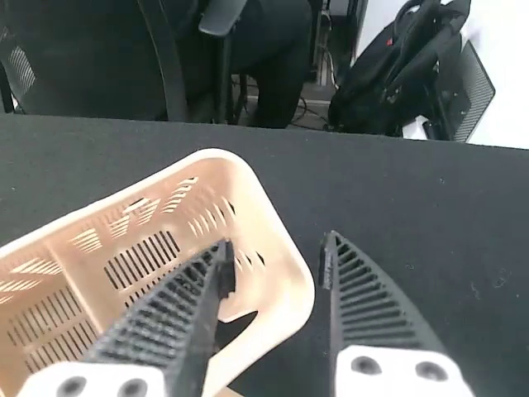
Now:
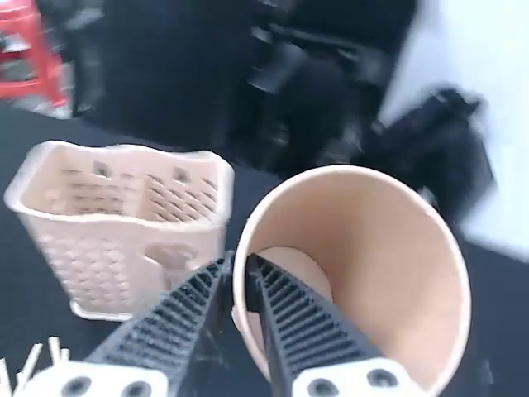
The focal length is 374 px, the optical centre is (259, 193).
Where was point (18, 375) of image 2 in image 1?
out of view
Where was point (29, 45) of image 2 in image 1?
out of view
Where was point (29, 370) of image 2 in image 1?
out of view
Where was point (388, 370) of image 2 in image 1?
on the gripper
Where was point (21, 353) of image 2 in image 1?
out of view
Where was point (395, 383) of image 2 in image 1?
on the gripper
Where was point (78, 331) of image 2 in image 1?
out of view
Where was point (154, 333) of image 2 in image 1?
on the gripper
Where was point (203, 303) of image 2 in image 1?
on the gripper
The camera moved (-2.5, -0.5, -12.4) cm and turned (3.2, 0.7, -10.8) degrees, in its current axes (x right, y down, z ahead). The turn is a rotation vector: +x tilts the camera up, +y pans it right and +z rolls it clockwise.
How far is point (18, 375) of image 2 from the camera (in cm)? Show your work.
Same point in image 1: out of view, so can't triangulate
Depth ≈ 31.3 cm
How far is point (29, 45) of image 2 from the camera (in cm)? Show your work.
Same point in image 1: out of view, so can't triangulate
Depth ≈ 133.8 cm
